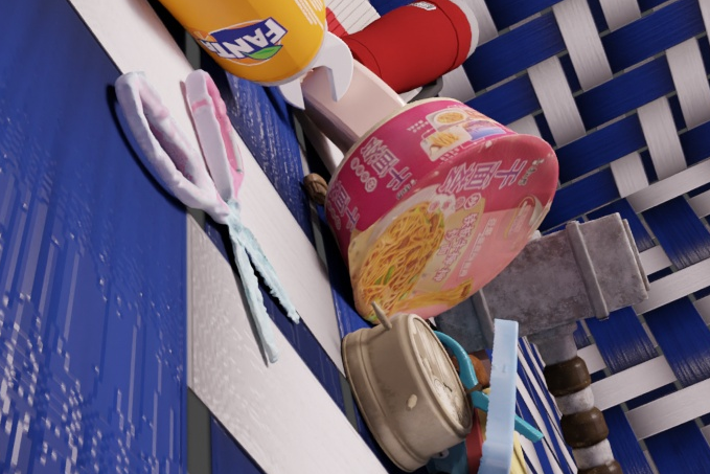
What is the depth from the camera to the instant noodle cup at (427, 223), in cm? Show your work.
Opposite edges: (323, 204), (552, 203)
True size across the view ≈ 16.6 cm
Size in pixels = √((552 - 323)² + (204 - 203)²) = 229 px
Focal length ≈ 960 px
Distance = focal length · true size / size in pixels = 960 · 16.6 / 229 = 69.6 cm
